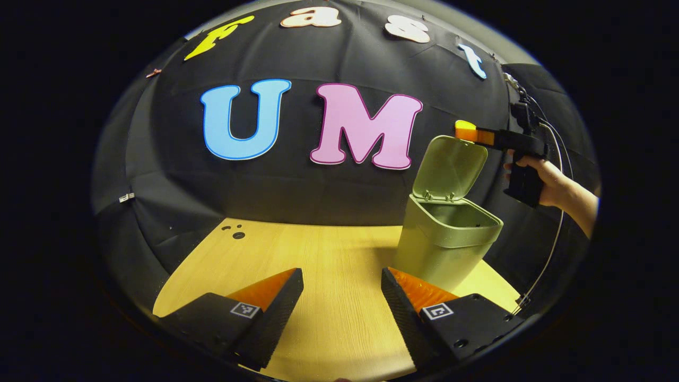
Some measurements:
Q1. From the camera's point of view, which is nearer: the surface at (402, 171) or the surface at (303, 75)? Answer in a sentence.
A1. In this photo, of the surface at (402, 171) and the surface at (303, 75), the one closer to the camera is the surface at (303, 75).

Q2. please estimate depth for the surface at (229, 91)
(Unit: centimetres) Answer in a sentence.
A2. The surface at (229, 91) has a depth from the camera of 34.3 centimetres.

Q3. Quick check: how far is the surface at (381, 194) from the surface at (423, 269)? (Unit: centimetres) Reply in plain English.
A3. Straight-line distance, the surface at (381, 194) to the surface at (423, 269): 35.1 centimetres.

Q4. I want to know how far the surface at (347, 184) is from the surface at (478, 250). (Unit: centimetres) Answer in a sentence.
A4. In the real scene, the surface at (347, 184) and the surface at (478, 250) are separated by 46.0 centimetres, point to point.

Q5. What's the range from the camera to the surface at (347, 184)? (Unit: centimetres) Answer in a sentence.
A5. The z-distance from the camera to the surface at (347, 184) is 57.8 centimetres.

Q6. Which is at a greater distance from the camera, the surface at (423, 269) or the surface at (381, 194)? Answer in a sentence.
A6. Measured from the camera, the farther of the surface at (423, 269) and the surface at (381, 194) is the surface at (381, 194).

Q7. For this image, determine the depth of the surface at (478, 250). (Unit: centimetres) Answer in a sentence.
A7. The distance from the camera to the surface at (478, 250) is 25.9 centimetres.

